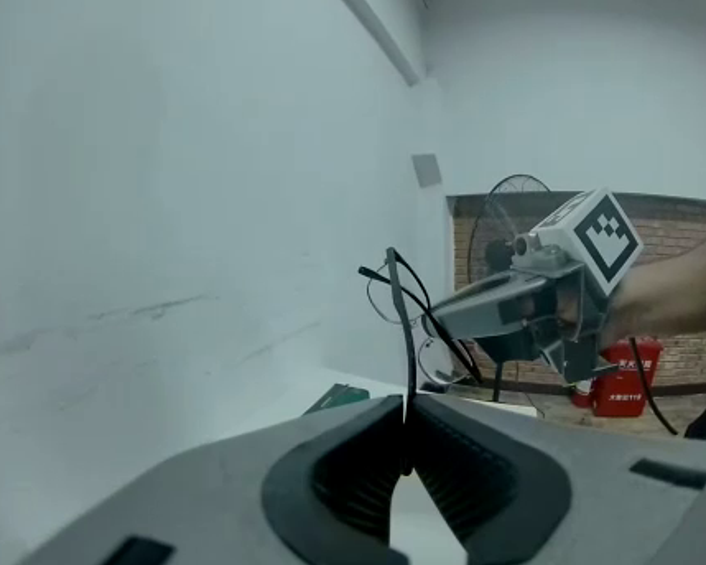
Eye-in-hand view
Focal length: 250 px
Input: 70 inches — is the point at (318,195) closer than that to the camera?
Output: Yes
Input: Judging by depth only, is the point at (534,190) nearer to the viewer than the point at (214,287)?
Output: No
Input: how far is it the point at (275,180) to the point at (534,190)
Output: The distance is about 54.9 inches.
Input: Can you tell me which is farther away, the point at (325,114) or the point at (430,155)?
Output: It would be the point at (430,155).
